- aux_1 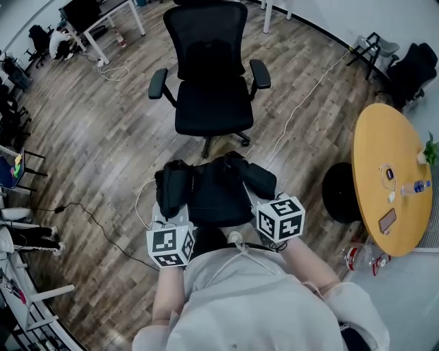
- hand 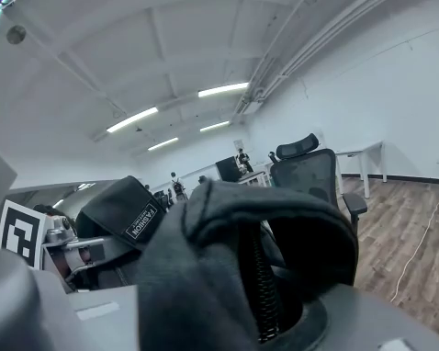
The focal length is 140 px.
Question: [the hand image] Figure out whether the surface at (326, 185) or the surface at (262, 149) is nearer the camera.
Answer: That's the surface at (326, 185).

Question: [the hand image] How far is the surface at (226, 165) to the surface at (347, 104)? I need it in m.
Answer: Somewhere around 2.7 metres.

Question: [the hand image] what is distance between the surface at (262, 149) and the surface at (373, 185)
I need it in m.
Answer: About 4.8 metres, straight-line.

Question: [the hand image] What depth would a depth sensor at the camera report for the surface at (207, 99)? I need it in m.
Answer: It's 4.6 metres away.

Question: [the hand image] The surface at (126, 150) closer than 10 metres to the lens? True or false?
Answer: True

